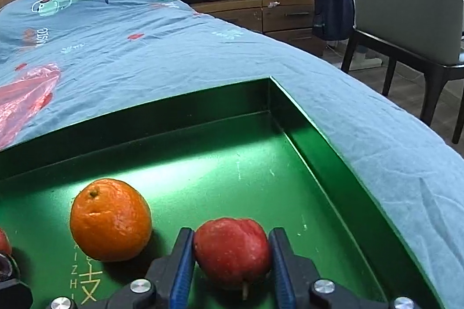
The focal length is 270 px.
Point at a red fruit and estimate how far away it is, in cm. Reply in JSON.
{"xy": [232, 251], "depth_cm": 9.9}
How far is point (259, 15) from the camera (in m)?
1.37
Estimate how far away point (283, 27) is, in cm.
145.3
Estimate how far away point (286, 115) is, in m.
0.20
